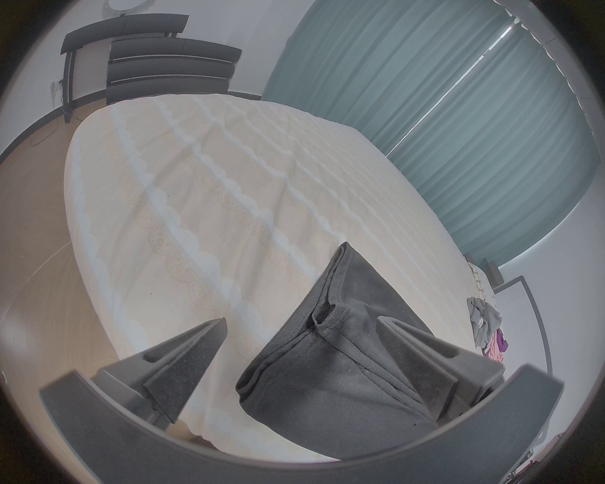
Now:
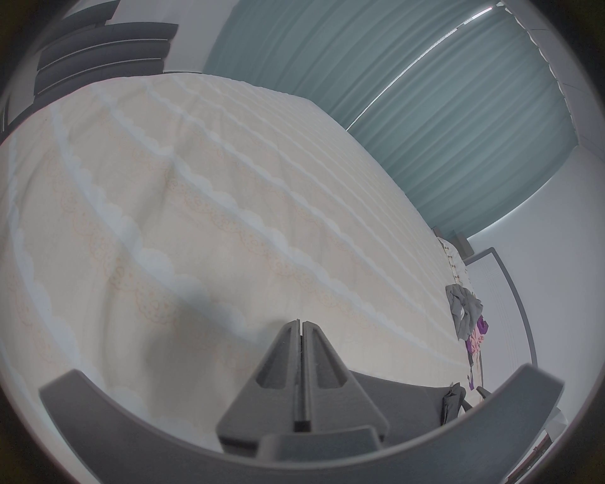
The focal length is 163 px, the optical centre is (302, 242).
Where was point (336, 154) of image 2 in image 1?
[377, 173]
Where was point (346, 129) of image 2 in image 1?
[386, 155]
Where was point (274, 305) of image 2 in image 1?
[343, 227]
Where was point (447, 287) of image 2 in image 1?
[468, 299]
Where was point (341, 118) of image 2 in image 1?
[382, 145]
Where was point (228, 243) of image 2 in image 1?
[323, 197]
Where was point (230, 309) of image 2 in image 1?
[326, 220]
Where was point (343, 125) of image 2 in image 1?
[384, 152]
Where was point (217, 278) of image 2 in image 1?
[321, 207]
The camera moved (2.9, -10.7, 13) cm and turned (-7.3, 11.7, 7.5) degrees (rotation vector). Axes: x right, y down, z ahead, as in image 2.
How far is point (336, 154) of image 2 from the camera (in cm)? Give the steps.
Same point in image 1: (377, 173)
Lens distortion: too large to triangulate
Estimated depth ≈ 43.3 cm
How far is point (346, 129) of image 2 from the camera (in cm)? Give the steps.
Same point in image 1: (386, 155)
Lens distortion: too large to triangulate
Estimated depth ≈ 115.6 cm
